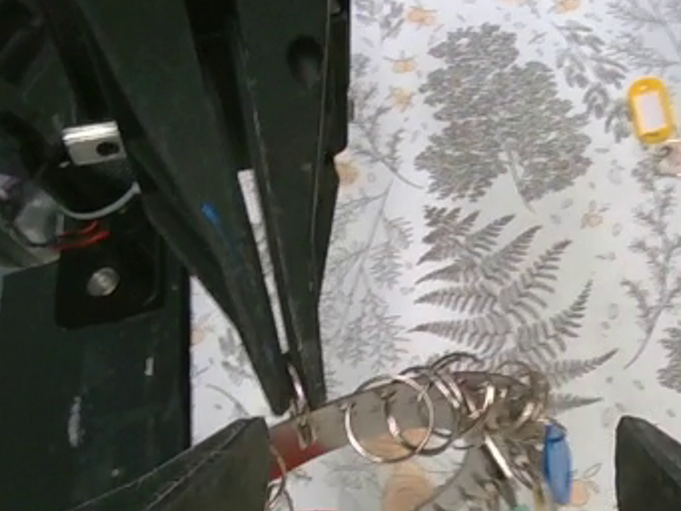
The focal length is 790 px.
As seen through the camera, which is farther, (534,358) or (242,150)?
(534,358)

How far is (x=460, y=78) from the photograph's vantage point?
0.52 m

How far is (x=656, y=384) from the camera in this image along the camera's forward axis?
0.37 m

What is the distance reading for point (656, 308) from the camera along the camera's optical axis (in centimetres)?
39.1

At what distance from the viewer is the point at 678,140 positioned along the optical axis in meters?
0.44

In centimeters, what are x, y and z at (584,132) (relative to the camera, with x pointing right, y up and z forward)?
(14.6, 7.4, 46.6)

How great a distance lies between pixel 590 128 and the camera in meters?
0.47

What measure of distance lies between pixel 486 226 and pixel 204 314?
174mm

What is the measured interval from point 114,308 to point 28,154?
0.10 m

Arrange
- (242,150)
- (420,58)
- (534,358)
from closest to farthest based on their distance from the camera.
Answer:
1. (242,150)
2. (534,358)
3. (420,58)

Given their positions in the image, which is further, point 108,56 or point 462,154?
point 462,154

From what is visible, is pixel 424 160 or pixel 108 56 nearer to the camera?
pixel 108 56

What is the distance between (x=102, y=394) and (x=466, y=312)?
0.714ft

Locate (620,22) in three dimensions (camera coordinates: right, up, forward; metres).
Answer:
(0.181, 0.150, 0.503)

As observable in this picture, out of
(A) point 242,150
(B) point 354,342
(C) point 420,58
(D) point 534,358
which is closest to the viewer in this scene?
(A) point 242,150

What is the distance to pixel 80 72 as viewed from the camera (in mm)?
206

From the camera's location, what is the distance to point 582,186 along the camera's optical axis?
0.45 meters

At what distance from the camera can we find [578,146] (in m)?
0.46

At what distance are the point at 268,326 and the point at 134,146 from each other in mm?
55

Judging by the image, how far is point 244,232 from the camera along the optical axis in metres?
0.18

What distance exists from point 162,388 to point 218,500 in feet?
1.17

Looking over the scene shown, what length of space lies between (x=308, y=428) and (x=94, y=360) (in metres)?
0.33

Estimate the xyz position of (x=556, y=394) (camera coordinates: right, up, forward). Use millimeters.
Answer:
(109, -70, 384)
